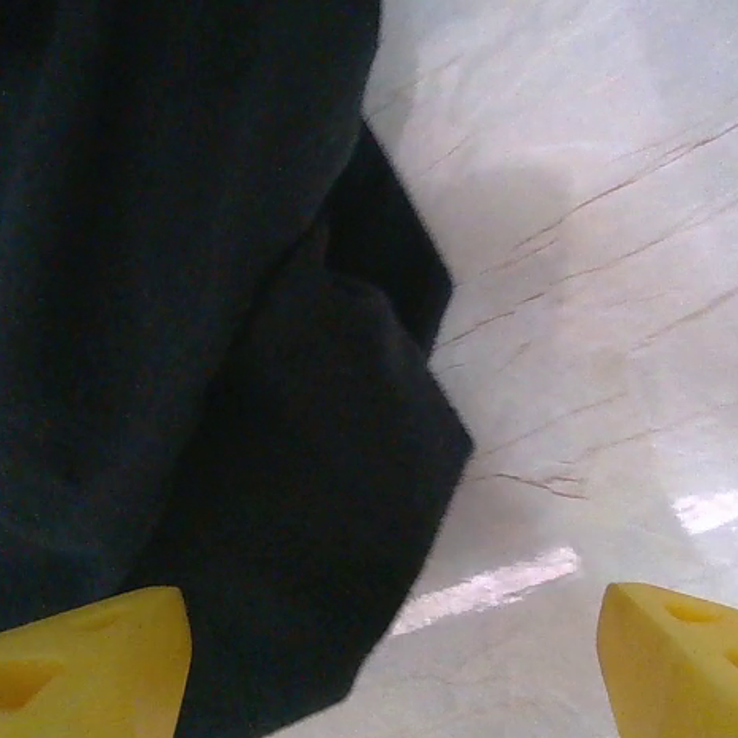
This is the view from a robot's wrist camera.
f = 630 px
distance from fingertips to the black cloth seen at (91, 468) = 5.6 cm
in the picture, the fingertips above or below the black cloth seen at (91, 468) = below
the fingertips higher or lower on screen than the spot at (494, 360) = lower
